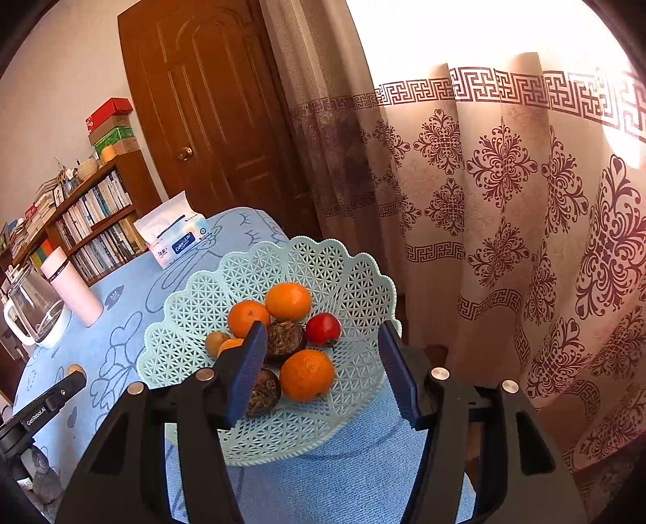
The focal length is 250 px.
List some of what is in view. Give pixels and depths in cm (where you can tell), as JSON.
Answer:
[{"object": "patterned curtain", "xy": [504, 225], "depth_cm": 32.2}, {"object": "red fruit", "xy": [323, 329], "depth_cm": 19.3}, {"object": "small brown fruit", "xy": [215, 343]}, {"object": "pale green lattice basket", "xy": [343, 265], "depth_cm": 22.6}]

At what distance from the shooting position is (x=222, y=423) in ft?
0.199

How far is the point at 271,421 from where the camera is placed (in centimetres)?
15.0

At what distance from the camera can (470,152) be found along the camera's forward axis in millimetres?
273

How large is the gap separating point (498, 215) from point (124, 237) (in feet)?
5.036

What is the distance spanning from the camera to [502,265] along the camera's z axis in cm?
37.0

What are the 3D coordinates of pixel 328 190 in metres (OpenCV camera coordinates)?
(0.031, -0.278, 0.905)

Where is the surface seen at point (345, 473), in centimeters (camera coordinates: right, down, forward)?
(1.5, 12.9, 11.1)

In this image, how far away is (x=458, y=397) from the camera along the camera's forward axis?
0.061m

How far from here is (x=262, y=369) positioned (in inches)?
6.30

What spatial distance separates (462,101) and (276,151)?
108.2 cm

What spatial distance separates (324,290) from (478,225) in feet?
0.877

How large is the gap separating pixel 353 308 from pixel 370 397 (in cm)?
10.5

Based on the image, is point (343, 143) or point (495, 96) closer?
point (495, 96)

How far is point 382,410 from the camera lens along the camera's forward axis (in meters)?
0.146

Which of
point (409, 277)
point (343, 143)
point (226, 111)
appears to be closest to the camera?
point (409, 277)

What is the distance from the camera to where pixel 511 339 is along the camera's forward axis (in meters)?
0.376

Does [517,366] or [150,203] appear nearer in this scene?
[517,366]
